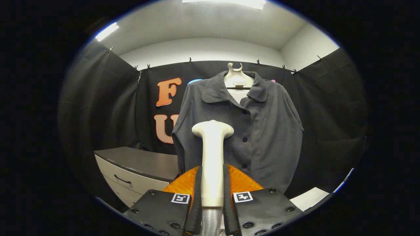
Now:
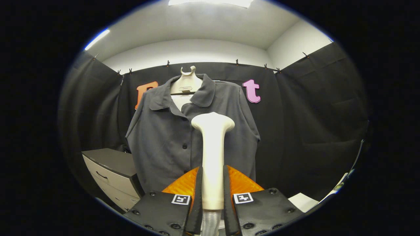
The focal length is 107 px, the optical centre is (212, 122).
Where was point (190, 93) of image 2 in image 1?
[244, 89]
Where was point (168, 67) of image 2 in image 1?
[190, 64]
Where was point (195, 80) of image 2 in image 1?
[245, 77]
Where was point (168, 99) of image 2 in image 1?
[226, 92]
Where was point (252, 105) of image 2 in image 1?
hidden
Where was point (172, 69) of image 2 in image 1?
[195, 66]
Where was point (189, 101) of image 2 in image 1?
[246, 95]
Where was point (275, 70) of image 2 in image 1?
[292, 71]
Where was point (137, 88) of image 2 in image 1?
[158, 84]
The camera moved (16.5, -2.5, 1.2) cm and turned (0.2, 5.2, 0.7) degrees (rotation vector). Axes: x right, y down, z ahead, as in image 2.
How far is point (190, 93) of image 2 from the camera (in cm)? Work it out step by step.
Same point in image 1: (244, 89)
Lens distortion: too large to triangulate
Estimated depth ≈ 38.0 cm
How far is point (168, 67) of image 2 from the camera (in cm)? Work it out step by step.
Same point in image 1: (190, 64)
Lens distortion: too large to triangulate
Estimated depth ≈ 106.6 cm
